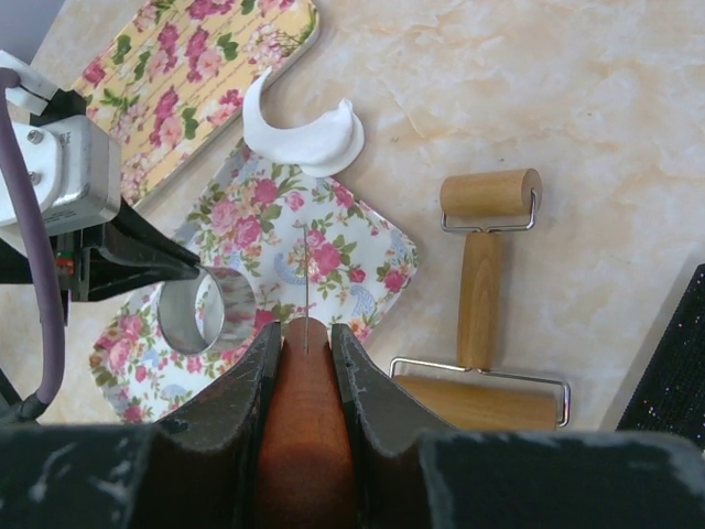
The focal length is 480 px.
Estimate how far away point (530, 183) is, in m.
0.301
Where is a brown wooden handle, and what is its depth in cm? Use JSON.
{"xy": [479, 289], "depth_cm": 31.2}
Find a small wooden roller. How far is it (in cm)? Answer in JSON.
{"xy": [502, 193], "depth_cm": 30.2}
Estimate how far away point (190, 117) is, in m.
0.493
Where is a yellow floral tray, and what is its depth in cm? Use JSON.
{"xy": [162, 85], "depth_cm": 51.8}
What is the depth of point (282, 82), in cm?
45.4
